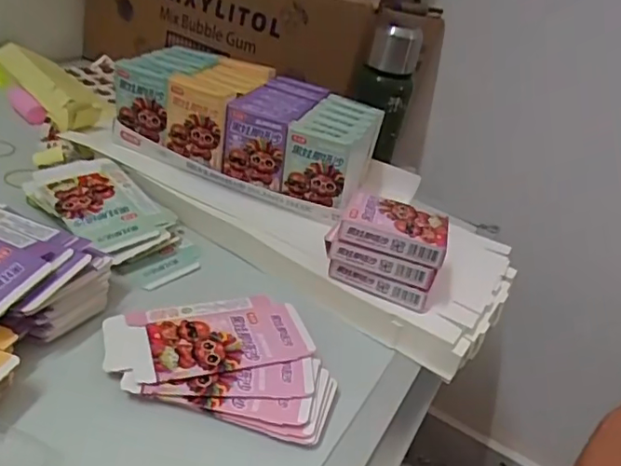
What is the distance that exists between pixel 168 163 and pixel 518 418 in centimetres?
93.8

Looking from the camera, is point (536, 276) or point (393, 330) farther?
point (536, 276)

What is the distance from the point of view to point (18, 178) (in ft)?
1.96

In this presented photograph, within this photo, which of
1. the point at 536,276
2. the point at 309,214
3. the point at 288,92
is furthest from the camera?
the point at 536,276

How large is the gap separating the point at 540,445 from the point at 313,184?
0.93 metres

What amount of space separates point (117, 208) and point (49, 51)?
70.1cm

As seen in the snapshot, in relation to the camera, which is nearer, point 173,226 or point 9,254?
point 9,254

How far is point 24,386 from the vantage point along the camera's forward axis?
396 mm

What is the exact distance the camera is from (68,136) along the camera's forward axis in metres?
0.68

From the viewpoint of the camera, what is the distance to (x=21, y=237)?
0.44m

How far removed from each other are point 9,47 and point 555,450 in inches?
49.19

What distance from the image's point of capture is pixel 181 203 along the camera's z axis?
606 mm

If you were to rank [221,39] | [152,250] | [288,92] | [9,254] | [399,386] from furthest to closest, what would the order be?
[221,39] > [288,92] > [152,250] > [399,386] > [9,254]

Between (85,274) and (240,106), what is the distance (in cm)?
24.2

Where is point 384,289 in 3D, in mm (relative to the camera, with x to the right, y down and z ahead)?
(66, 51, 513)

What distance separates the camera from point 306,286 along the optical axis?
1.761 ft

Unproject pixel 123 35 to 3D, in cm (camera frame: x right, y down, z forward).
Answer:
(-29.6, -31.2, 91.6)

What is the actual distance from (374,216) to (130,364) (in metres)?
0.23

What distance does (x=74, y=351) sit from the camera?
42.4cm

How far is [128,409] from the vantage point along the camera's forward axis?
0.39 meters

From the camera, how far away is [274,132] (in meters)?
0.59

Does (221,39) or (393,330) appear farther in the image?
(221,39)

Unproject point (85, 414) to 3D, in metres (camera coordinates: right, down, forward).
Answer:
(-0.148, 0.119, 0.380)
